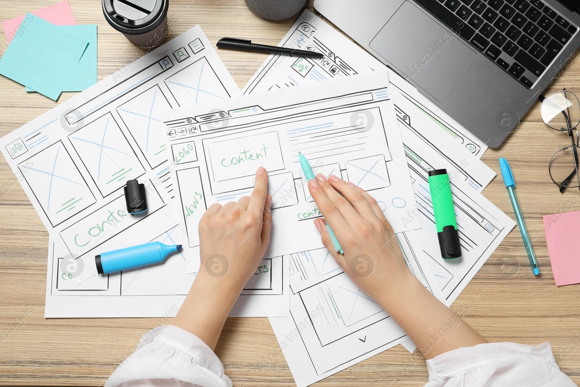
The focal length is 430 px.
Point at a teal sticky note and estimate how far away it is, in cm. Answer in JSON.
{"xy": [86, 60], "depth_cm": 54.9}
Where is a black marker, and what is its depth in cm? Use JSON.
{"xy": [263, 48], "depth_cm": 54.8}
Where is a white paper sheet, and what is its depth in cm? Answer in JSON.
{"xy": [275, 145], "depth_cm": 54.5}
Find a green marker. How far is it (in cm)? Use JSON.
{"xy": [309, 178], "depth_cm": 53.3}
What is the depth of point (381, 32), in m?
0.547
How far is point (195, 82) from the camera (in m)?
0.552
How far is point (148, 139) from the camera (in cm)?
54.6
